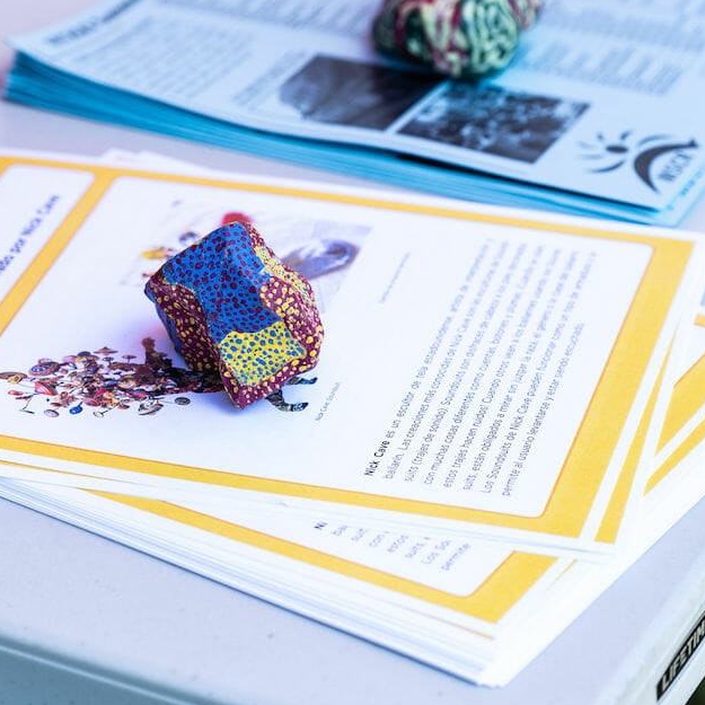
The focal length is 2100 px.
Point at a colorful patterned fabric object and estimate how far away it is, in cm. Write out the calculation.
Location: (238, 311)
Edge pixels: (182, 250), (296, 373)
Apparent size = √((296 − 182)² + (373 − 250)²) = 168 px
Physical size ≈ 5.8 cm
Distance from the camera = focal length × physical size ÷ apparent size = 2100 × 5.8 ÷ 168 = 72.5 cm
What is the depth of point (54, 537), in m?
0.685
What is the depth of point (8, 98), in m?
0.934
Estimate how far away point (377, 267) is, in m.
0.796
